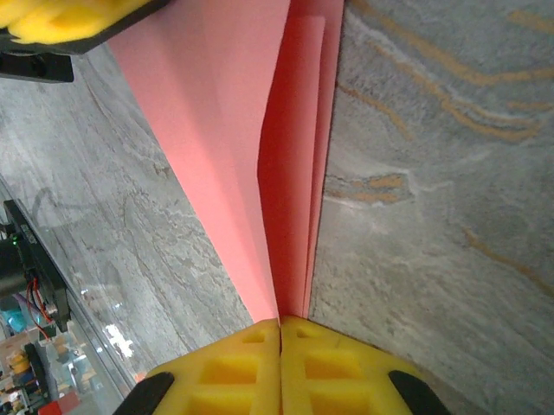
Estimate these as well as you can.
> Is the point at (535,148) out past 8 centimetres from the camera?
no
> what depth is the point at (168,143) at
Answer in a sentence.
The picture puts the point at (168,143) at a depth of 11.5 centimetres.
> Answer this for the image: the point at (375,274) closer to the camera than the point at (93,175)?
yes
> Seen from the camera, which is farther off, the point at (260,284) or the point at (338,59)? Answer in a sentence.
Between the point at (260,284) and the point at (338,59), the more distant from the lens is the point at (260,284).
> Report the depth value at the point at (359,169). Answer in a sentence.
The point at (359,169) appears at a camera distance of 6.7 centimetres.
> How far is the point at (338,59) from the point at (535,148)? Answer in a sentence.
Measured in 3D, the distance from the point at (338,59) to the point at (535,148) is 3.6 centimetres.
